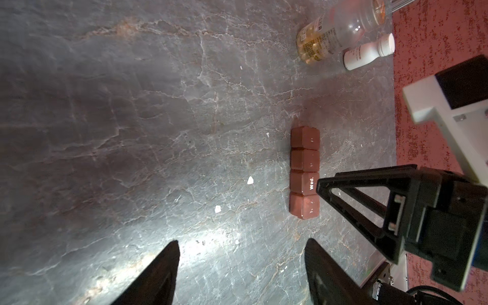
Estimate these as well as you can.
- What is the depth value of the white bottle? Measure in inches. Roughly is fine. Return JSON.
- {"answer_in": 13}
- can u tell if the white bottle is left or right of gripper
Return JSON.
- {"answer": "right"}
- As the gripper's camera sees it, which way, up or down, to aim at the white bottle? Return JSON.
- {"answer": "up"}
